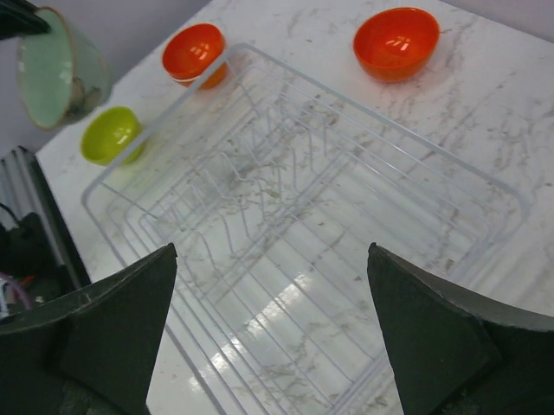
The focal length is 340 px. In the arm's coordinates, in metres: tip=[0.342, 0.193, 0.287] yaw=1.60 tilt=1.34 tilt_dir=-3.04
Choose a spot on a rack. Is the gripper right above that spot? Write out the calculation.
Rack: pixel (272, 179)
Going straight down, the gripper lands at: (346, 329)
Error right in the image ≈ -0.086 m
Error up in the image ≈ 0.211 m
Image right, in the arm's axes = (cos(yaw), sin(yaw)) = (cos(1.60), sin(1.60)) = (-0.029, 1.000)
Image up, in the arm's axes = (-sin(yaw), cos(yaw)) = (-1.000, -0.029)
Move = error right × image right + error up × image up = -0.086 × (-0.029, 1.000) + 0.211 × (-1.000, -0.029) = (-0.209, -0.092) m
Target = tip + move = (0.342, 0.193) + (-0.209, -0.092) = (0.133, 0.101) m
Length of the move = √((-0.209)² + (-0.092)²) = 0.228 m
Lined up (within 0.02 m)? 0.228 ≥ 0.02, so no
